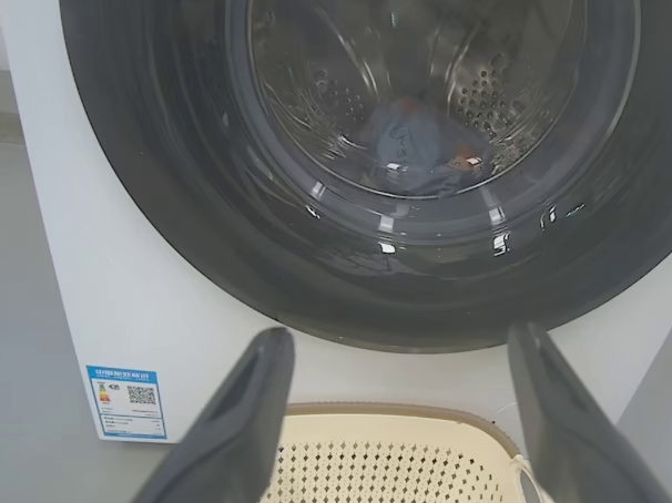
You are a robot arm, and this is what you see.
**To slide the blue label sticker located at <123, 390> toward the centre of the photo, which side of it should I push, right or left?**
left

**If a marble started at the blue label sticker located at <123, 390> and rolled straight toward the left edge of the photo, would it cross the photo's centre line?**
no

